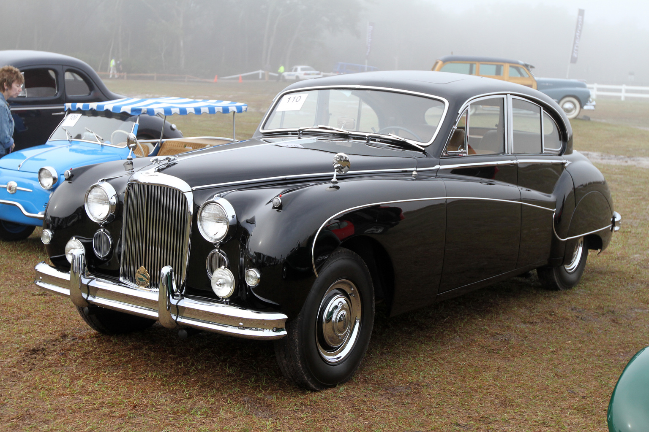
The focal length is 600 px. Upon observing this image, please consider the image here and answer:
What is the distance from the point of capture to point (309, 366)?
3.11 m

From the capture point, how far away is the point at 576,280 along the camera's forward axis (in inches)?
214

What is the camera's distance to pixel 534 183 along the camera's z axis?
4.67 m

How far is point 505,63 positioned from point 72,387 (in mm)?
21368

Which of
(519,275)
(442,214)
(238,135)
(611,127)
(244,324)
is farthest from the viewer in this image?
(611,127)

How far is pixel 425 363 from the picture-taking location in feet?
12.1

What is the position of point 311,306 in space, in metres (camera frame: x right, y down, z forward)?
(-0.07, 0.46, 3.03)

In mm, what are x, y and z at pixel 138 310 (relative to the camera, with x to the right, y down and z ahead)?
(-959, 489, 3109)

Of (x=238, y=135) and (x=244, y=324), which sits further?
(x=238, y=135)

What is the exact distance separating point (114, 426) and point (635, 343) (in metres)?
3.39

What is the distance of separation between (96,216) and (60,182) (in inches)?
97.5

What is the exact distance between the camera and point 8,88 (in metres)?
6.66

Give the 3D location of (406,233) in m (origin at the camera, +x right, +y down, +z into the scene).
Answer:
(0.48, 0.10, 3.49)

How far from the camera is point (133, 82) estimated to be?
37.8 m

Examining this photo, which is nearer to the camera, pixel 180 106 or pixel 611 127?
pixel 180 106

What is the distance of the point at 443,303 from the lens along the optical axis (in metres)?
4.86

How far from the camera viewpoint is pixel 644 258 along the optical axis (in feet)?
21.0

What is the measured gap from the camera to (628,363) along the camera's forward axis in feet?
5.99

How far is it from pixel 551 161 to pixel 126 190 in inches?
131

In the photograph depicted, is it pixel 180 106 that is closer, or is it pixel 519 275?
pixel 519 275

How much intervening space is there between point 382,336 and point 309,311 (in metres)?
1.24

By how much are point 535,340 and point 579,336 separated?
0.36 metres

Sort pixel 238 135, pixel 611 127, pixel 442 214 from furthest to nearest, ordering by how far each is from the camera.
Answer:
pixel 611 127, pixel 238 135, pixel 442 214
